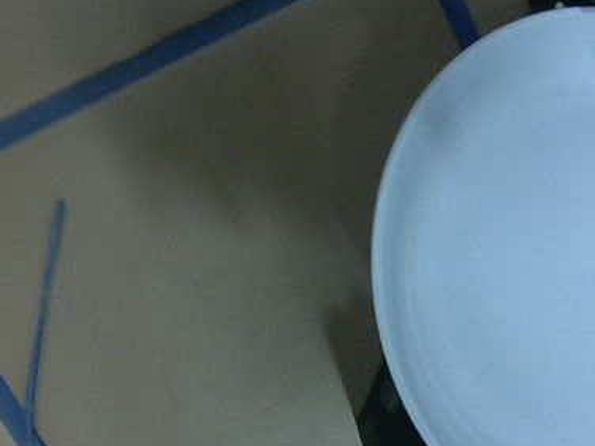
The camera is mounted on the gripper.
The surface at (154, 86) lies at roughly 30.2 centimeters from the camera.
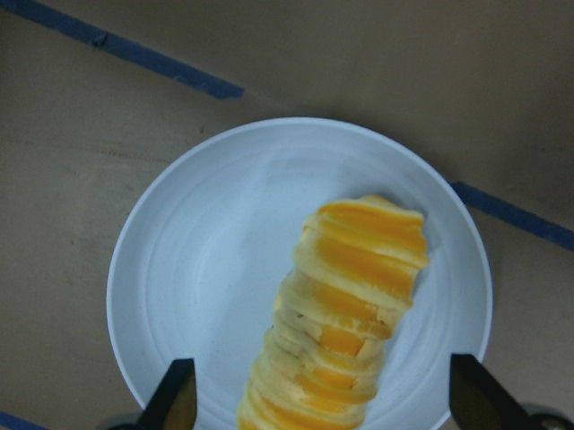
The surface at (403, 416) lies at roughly 23.6 centimeters from the camera.
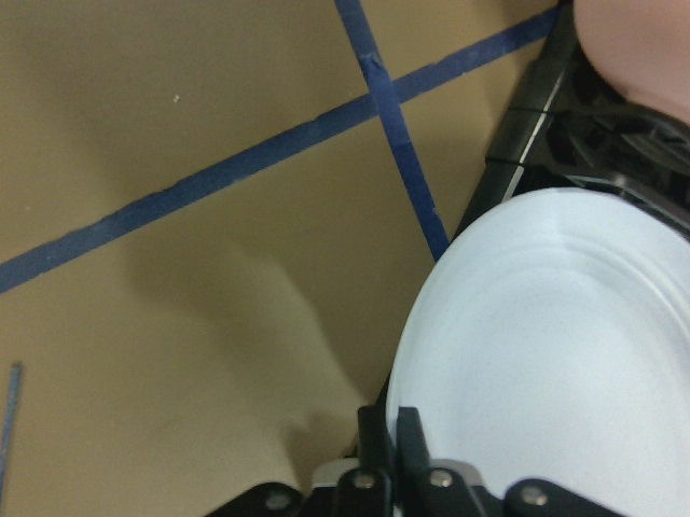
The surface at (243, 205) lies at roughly 20.9 centimeters from the camera.
